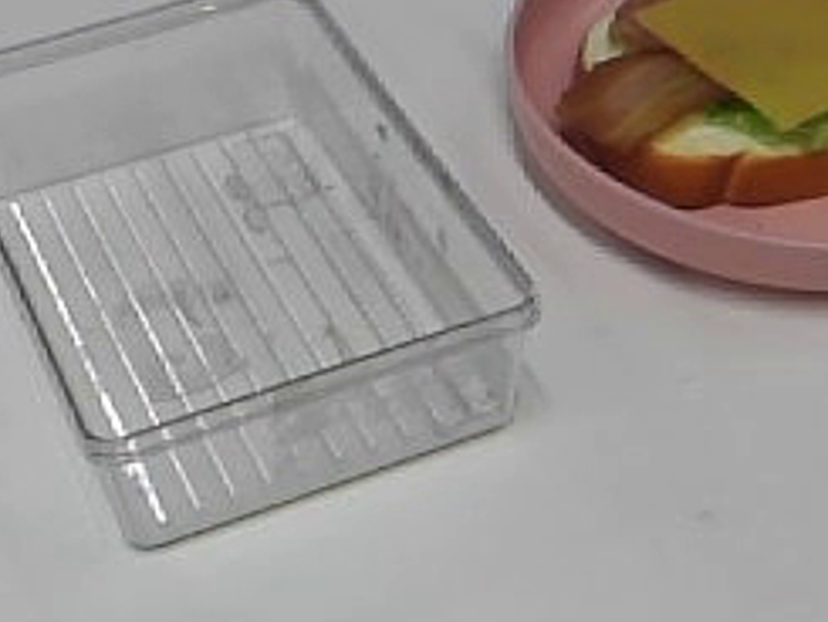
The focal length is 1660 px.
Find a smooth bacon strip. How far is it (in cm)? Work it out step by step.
Position in the image: (623, 103)
Edge pixels: (568, 136), (683, 65)
Size in pixels = √((683 − 568)² + (136 − 65)²) = 135 px
Physical size ≈ 4.4 cm
Distance = focal length × physical size / size in pixels = 1660 × 4.4 / 135 = 54.1 cm
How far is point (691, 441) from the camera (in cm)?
49.0
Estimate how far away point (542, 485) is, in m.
0.48
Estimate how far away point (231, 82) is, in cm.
58.2
